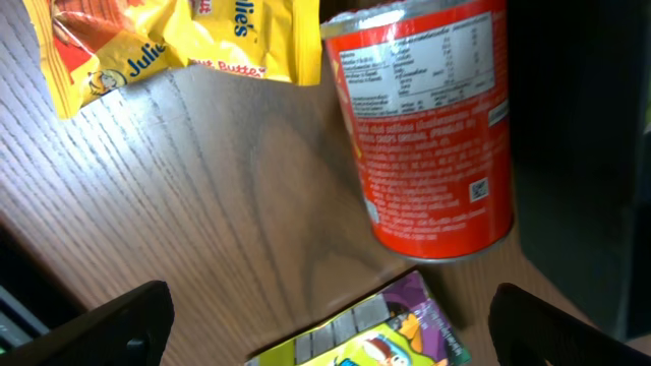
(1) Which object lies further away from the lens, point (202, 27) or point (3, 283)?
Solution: Point (3, 283), I'd say.
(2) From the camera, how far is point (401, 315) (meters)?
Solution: That's 0.203m.
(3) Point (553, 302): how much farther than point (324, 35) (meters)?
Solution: Looks like 0.137m.
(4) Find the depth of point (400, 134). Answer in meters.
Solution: Estimated at 0.120m.
